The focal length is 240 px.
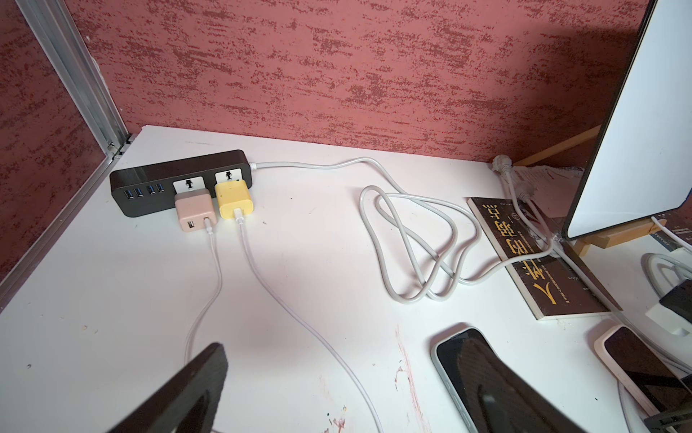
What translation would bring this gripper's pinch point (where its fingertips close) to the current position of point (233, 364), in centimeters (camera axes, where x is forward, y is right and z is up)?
(13.6, -10.5, -8.3)

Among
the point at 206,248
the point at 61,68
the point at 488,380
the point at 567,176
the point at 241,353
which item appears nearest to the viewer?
the point at 488,380

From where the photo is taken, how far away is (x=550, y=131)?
1.710ft

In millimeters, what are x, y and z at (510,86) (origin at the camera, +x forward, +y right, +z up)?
(442, 305, 220)

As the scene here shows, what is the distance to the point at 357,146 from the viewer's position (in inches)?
19.74

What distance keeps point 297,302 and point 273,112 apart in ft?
1.041

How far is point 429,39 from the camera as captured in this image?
377 millimetres

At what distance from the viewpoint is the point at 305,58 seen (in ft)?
1.245

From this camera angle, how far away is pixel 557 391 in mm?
271

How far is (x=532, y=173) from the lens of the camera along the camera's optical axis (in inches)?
21.48

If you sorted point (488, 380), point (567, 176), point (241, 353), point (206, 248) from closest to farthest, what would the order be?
1. point (488, 380)
2. point (241, 353)
3. point (206, 248)
4. point (567, 176)

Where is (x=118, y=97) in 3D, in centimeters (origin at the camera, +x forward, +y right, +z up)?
(39.5, -36.7, 17.9)

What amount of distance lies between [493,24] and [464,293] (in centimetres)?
38.0

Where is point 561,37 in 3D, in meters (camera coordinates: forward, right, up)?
(0.391, 0.353, 0.269)

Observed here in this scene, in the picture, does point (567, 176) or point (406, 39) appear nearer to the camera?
point (406, 39)

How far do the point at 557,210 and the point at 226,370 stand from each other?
2.000ft

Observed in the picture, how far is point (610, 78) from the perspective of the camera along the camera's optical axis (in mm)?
446

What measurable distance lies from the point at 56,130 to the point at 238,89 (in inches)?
9.76

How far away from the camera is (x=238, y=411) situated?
0.211 meters

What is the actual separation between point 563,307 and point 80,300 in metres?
0.570

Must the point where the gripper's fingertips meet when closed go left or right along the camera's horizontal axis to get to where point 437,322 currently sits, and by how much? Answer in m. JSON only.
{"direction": "right", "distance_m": 0.114}

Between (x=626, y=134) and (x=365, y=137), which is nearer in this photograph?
(x=626, y=134)

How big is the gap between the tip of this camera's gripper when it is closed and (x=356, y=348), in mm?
186

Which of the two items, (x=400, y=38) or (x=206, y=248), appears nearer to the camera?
(x=206, y=248)

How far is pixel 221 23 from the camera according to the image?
1.114 feet

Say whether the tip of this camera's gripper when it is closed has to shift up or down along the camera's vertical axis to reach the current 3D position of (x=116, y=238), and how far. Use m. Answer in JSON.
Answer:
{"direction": "up", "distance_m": 0.024}

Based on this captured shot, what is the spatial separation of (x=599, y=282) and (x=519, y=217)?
0.137 m
